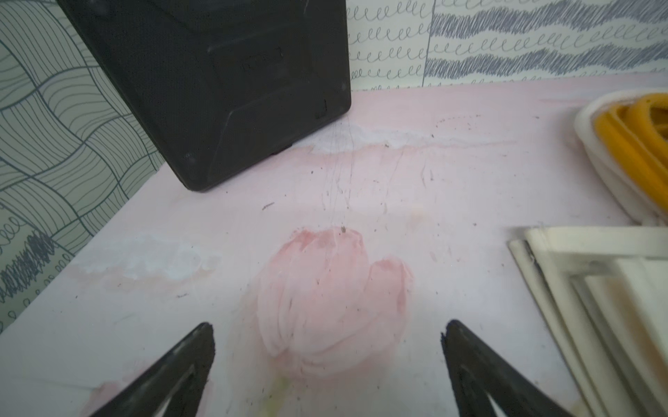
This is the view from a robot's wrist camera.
**Question:** In the image from the wrist camera, what shift lines the gripper up on the black case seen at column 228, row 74?
[A] right: 9 cm and up: 9 cm
[B] right: 9 cm and down: 9 cm
[C] left: 9 cm and down: 9 cm
[D] left: 9 cm and up: 9 cm
**Answer:** D

**Question:** 28 cm forward along the gripper axis — would that still leave it short of the black case?
[A] Yes
[B] No
**Answer:** B

